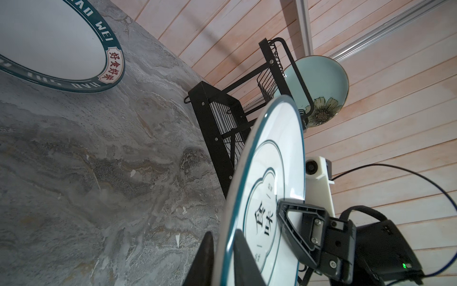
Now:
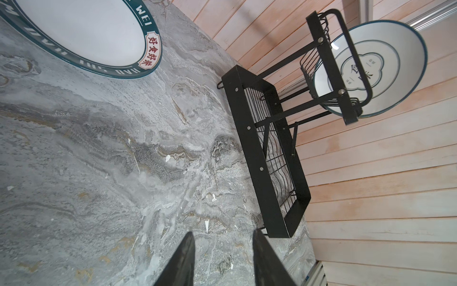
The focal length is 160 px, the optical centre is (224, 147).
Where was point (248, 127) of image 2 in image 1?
[216, 139]
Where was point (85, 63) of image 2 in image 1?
[34, 76]
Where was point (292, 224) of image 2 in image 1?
hidden
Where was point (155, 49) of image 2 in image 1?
[117, 64]
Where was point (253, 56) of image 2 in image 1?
[218, 73]
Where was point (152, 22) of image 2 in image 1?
[113, 38]
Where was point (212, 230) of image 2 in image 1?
[184, 244]
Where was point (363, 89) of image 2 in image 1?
[308, 102]
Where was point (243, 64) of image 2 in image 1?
[209, 80]
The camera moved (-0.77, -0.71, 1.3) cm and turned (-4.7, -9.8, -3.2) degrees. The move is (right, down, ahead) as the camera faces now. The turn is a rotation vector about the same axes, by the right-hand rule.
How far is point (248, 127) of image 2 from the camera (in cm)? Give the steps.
Same point in image 1: (216, 139)
Lens distortion: small
Without the rotation = (216, 139) rotated by (4.7, 9.8, 3.2) degrees = (244, 126)
Disparity in x = 244 - 248 = -4 px, too small to triangulate
Estimated depth ≈ 38.2 cm
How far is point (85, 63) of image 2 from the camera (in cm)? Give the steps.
Same point in image 1: (34, 76)
Lens distortion: small, but non-square pixels can throw off triangulation
Estimated depth ≈ 20.1 cm
